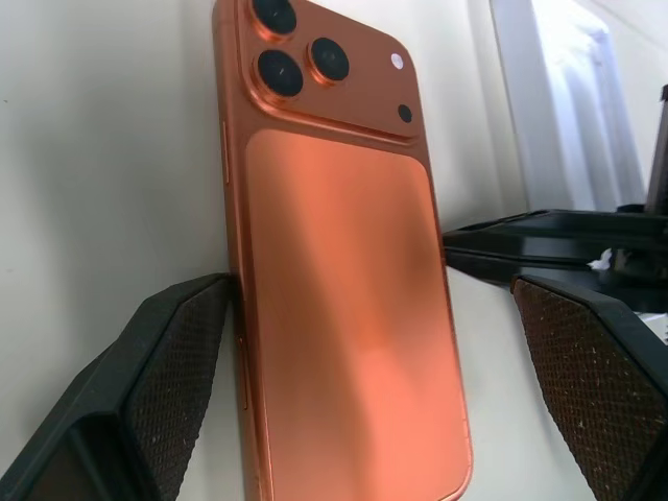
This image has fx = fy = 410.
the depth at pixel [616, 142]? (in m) I'd estimate 0.25 meters.
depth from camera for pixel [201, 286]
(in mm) 80 millimeters.
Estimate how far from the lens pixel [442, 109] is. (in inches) About 7 inches.
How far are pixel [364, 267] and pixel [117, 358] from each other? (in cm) I'd say 6 centimeters.
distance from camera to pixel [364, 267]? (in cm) Its depth is about 11 centimeters.
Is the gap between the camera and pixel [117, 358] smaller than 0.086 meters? yes
